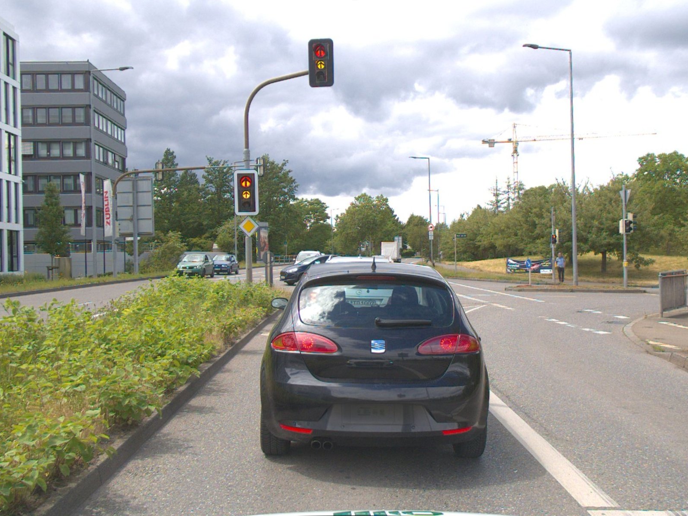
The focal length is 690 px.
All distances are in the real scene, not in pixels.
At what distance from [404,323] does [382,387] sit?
1.52 feet

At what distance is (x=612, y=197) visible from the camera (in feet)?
154

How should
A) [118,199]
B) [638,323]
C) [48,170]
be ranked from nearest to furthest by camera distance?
[638,323] < [118,199] < [48,170]

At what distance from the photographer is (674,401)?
7476 mm

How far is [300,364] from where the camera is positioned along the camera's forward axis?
4.88 meters

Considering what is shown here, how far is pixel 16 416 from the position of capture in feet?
16.3

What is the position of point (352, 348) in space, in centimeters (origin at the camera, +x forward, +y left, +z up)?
(479, -6, -59)

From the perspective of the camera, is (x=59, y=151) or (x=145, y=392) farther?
(x=59, y=151)

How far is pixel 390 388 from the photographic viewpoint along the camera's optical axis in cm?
469

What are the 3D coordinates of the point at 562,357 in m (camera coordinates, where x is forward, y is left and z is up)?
(10.68, -3.36, -1.46)

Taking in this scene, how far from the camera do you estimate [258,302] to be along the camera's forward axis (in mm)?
15791

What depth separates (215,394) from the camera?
761cm

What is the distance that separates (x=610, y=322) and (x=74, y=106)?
221 ft

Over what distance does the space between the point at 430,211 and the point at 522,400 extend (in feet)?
195

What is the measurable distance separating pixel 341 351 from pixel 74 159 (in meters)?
73.8

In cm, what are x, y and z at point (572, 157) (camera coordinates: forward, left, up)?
(3101, -1023, 431)

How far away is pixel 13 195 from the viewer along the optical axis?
52859 millimetres

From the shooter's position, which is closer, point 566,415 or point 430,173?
point 566,415

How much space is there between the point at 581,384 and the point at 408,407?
4540 mm

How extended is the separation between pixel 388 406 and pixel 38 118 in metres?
76.4

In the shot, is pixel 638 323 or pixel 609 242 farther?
pixel 609 242

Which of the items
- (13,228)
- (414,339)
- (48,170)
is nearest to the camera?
(414,339)

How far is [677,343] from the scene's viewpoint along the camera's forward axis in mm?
12100
